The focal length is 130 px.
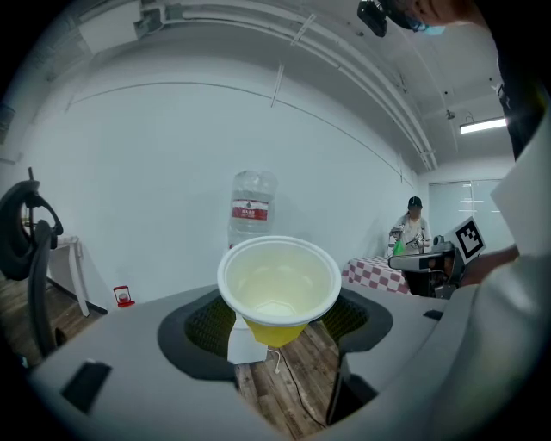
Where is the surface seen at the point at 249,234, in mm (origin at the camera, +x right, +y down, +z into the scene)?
(-134, 72, 643)

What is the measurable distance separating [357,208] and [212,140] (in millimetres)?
1465

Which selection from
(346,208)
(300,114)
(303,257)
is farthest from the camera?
(346,208)

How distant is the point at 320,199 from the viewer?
107.2 cm

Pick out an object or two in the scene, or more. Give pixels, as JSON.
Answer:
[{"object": "yellow disposable cup", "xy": [277, 283]}]

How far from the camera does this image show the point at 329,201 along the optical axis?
3.634ft

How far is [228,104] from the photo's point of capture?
2.452 feet

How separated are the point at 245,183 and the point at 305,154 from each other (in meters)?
0.645

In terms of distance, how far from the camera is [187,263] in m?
0.730

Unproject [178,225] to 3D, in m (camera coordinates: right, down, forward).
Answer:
(-0.606, 0.030, 0.702)

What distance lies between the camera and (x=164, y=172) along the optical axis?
645 millimetres

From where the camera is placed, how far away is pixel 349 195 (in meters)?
1.201

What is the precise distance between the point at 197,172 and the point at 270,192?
495 mm

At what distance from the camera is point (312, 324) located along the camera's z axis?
108.8 centimetres

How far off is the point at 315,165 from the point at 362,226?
88.8 centimetres

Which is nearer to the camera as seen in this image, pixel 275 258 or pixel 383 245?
pixel 275 258

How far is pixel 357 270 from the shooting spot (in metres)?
1.069

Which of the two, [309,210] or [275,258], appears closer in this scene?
[275,258]
